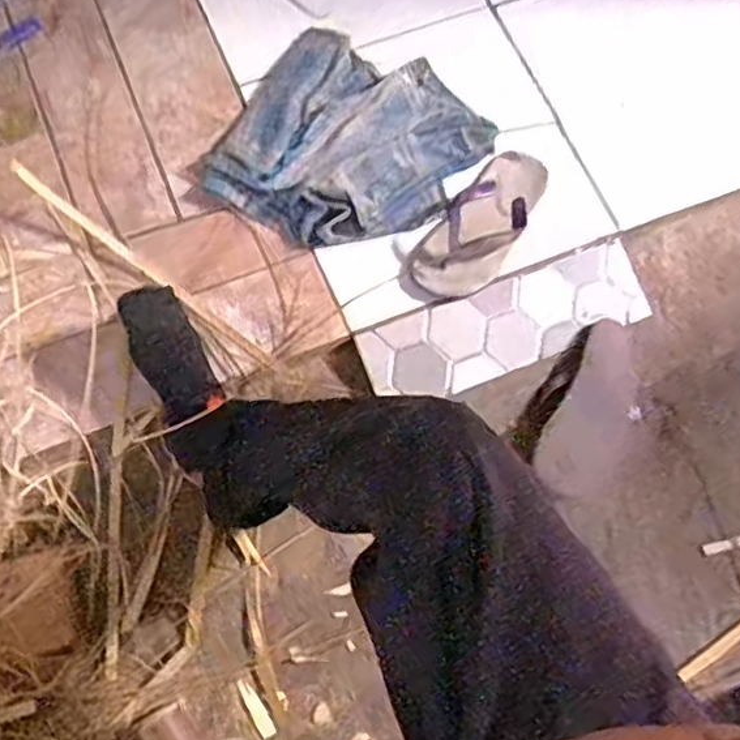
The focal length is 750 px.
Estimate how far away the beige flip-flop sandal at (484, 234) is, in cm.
100.1
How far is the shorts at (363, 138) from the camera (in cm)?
101.3
